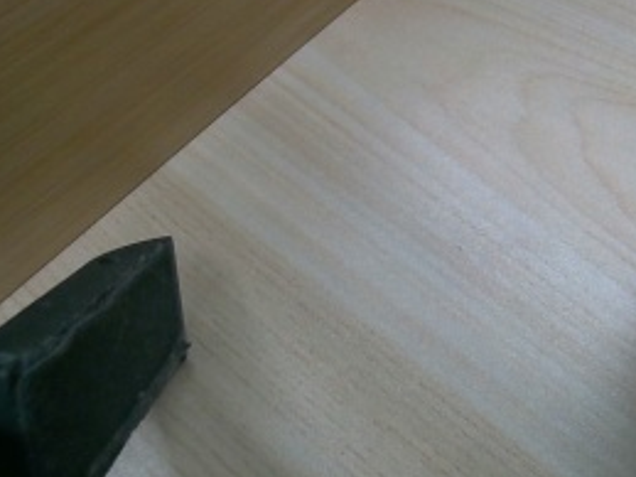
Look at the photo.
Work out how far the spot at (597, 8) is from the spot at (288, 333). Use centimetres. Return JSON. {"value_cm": 11.0}
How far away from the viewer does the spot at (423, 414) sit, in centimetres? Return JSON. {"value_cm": 9.1}
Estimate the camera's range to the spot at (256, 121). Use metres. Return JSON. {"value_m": 0.122}
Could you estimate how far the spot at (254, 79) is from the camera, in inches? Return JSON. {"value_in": 4.9}
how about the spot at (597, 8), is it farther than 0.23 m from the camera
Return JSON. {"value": false}
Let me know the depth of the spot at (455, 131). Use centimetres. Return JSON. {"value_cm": 11.4}
